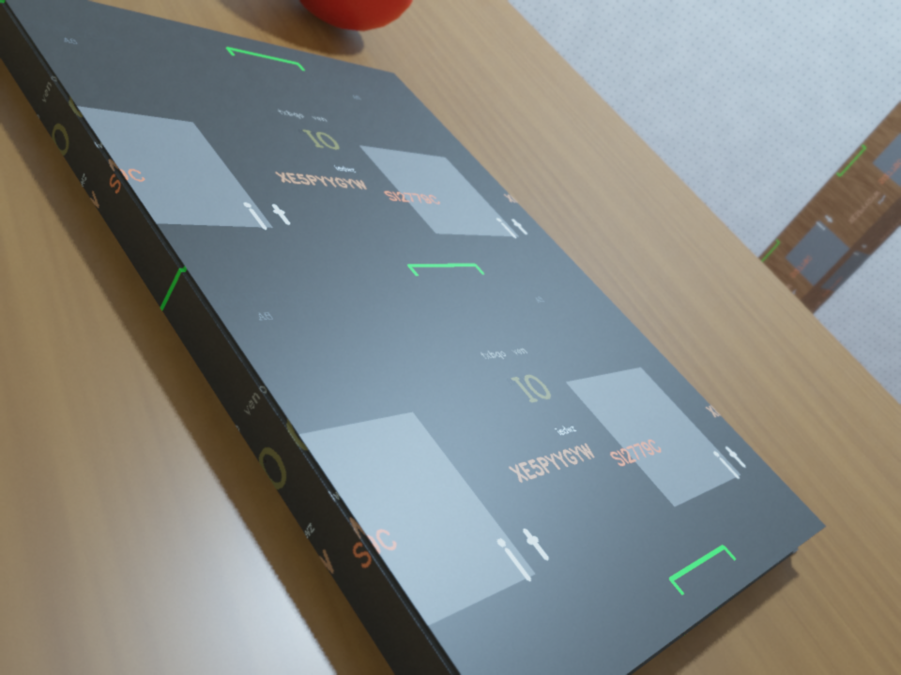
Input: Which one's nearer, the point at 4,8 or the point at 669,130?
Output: Looks like the point at 4,8.
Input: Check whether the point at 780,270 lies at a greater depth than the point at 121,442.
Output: yes
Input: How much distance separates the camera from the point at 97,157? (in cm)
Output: The camera is 21.4 cm from the point at 97,157.
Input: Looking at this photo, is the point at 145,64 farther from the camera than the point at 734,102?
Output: no
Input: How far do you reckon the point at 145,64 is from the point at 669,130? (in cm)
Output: About 293.2 cm, straight-line.
